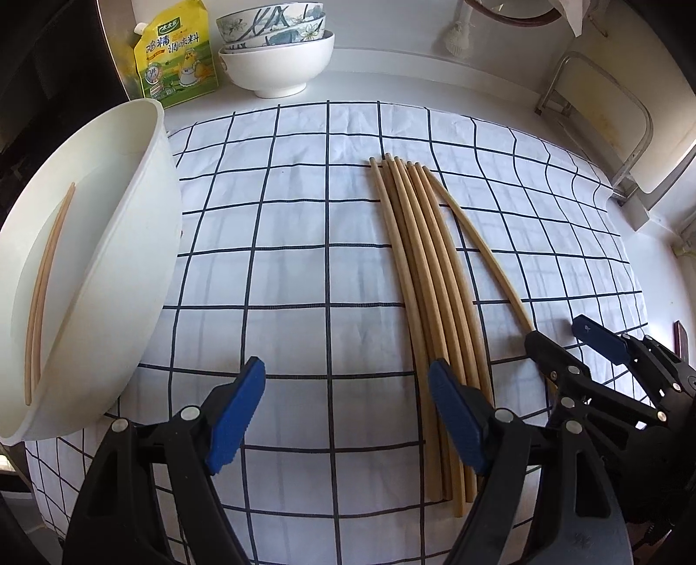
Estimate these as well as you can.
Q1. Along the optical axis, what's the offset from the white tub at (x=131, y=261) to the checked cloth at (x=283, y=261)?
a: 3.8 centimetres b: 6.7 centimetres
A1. b

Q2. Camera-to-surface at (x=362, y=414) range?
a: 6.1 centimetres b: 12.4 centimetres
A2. b

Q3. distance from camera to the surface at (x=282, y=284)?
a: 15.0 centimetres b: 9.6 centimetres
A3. a

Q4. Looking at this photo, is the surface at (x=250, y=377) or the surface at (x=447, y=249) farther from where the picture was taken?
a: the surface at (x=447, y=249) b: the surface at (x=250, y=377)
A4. a

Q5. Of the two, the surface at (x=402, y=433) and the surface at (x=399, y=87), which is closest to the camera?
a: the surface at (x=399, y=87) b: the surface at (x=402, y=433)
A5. b

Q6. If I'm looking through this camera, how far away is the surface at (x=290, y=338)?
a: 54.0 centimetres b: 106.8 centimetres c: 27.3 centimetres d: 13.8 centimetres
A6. d

